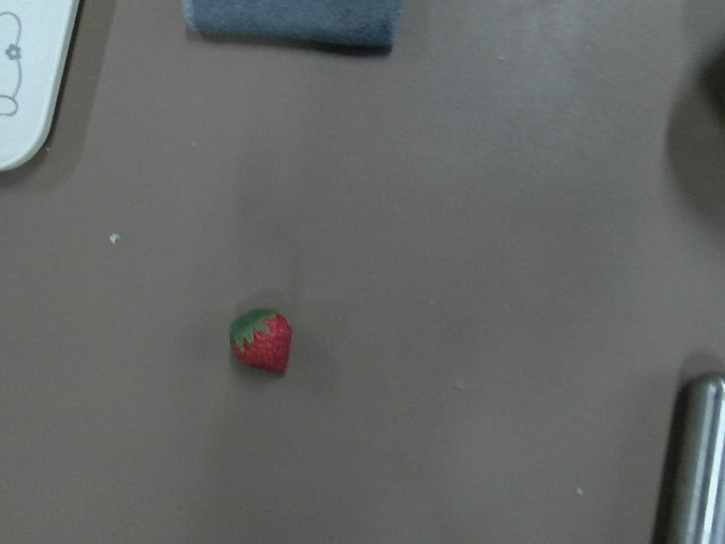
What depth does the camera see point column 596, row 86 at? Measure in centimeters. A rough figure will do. ~28 cm
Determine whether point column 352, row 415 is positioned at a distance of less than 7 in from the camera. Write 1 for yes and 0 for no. 0
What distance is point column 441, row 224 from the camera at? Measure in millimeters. ~289 mm
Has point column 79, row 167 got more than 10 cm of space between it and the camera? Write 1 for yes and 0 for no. 1
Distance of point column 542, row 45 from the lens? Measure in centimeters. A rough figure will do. ~29 cm
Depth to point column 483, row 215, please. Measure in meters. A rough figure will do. ~0.29 m
